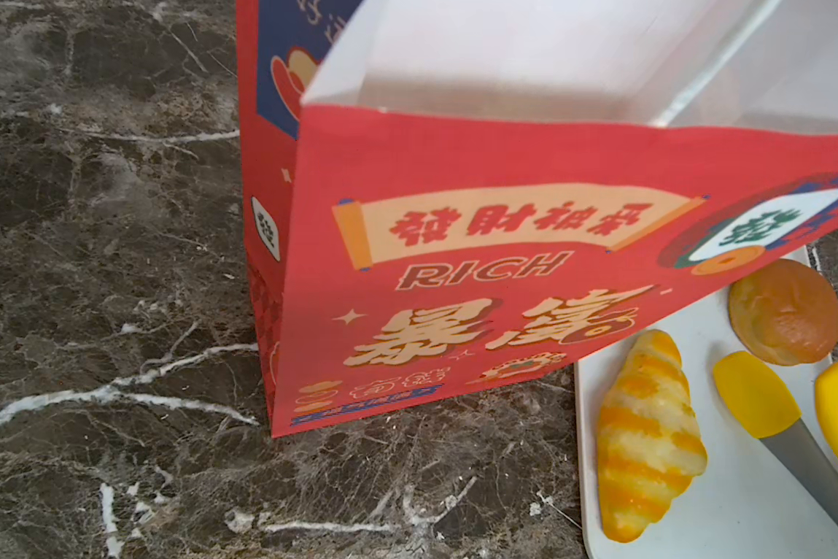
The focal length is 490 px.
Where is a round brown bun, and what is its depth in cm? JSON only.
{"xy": [785, 307], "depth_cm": 42.7}
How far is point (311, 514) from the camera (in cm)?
31.2
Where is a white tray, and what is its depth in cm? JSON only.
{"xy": [745, 530], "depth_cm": 39.5}
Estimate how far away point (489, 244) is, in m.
0.134
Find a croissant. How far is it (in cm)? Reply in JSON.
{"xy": [653, 457], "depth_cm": 34.3}
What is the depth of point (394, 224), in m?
0.114
